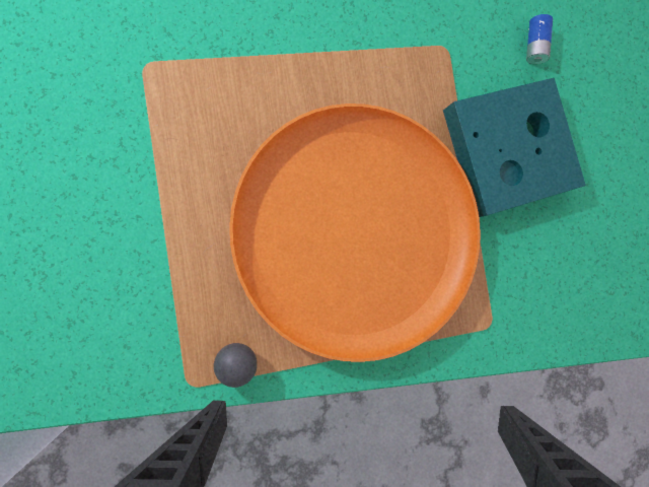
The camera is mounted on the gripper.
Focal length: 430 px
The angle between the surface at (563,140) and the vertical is 90 degrees.
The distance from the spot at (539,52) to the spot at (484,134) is 5 in.
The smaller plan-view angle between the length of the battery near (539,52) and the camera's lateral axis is 83 degrees.
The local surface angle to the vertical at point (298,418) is 90 degrees.
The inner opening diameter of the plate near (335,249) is 10 in.
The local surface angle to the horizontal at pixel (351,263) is 0 degrees.
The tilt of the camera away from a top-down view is 11 degrees.
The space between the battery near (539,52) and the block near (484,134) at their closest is 1 in.
